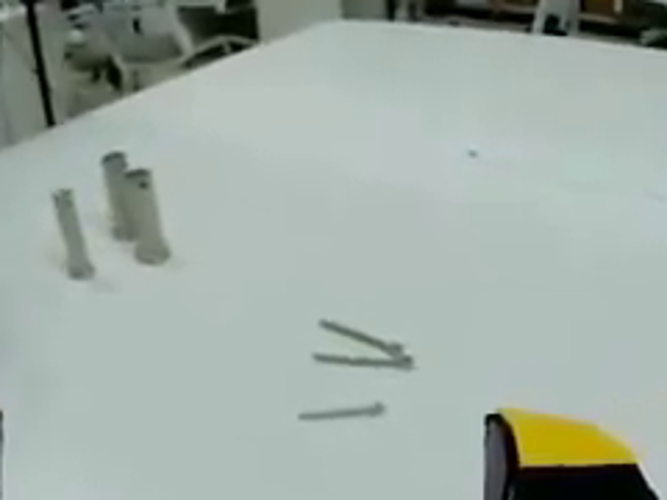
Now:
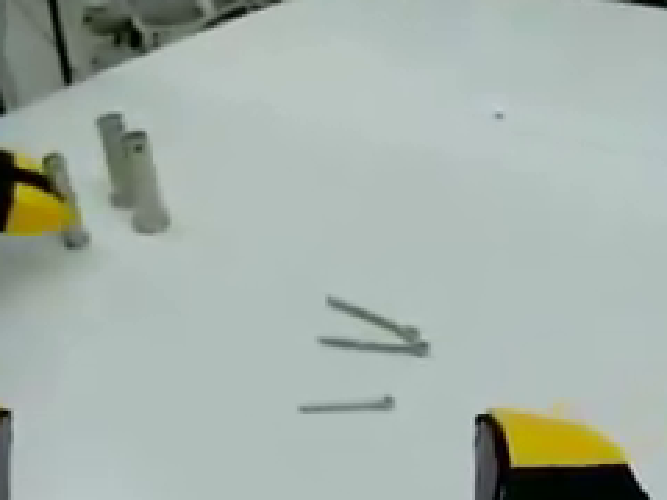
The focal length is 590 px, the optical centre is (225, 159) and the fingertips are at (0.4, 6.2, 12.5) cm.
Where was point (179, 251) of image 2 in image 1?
[178, 280]
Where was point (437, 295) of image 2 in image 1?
[419, 316]
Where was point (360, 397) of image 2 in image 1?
[353, 403]
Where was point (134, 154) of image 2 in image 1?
[138, 190]
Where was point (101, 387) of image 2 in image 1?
[108, 403]
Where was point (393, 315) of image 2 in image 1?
[379, 333]
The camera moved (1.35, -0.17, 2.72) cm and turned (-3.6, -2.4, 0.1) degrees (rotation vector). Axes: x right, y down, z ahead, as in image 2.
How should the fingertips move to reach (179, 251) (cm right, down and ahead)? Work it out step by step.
Match in image 1: (178, 280)
Lens distortion: small
With the camera's turn undone = (178, 280) rotated by (3.6, 2.4, -0.1) degrees = (203, 242)
Parallax in x = 203 - 179 = 24 px
Pixels from centre = 203 - 225 = -22 px
Depth = (focal length · move right - pixels from centre · move ahead) / parallax = (590 · 1.35 - (-22) · 2.72) / 24 = (796.5 - (-59.84)) / 24 = 856.34 / 24 = 35.7 cm
Right of the camera = (x - centre x) · depth / focal length = (179 - 225) · 35.7 / 590 = -2.8 cm
Down from the camera = (y - centre y) · depth / focal length = (251 - 159) · 35.7 / 590 = 5.6 cm
From the fingertips = (right, down, depth) - fingertips = (-2.8, 5.6, 35.7) - (0.4, 6.2, 12.5) = (-3.2, -0.6, 23.2) cm
Between the fingers? no
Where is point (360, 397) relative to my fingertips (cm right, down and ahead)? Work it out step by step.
Match in image 1: (353, 403)
Lens distortion: too large to triangulate
Depth ≈ 23.6 cm
Right of the camera ≈ 5.8 cm
Down from the camera ≈ 10.3 cm
From the fingertips = (right, down, depth) - fingertips = (5.8, 10.3, 23.6) - (0.4, 6.2, 12.5) = (5.4, 4.1, 11.1) cm
Between the fingers? no
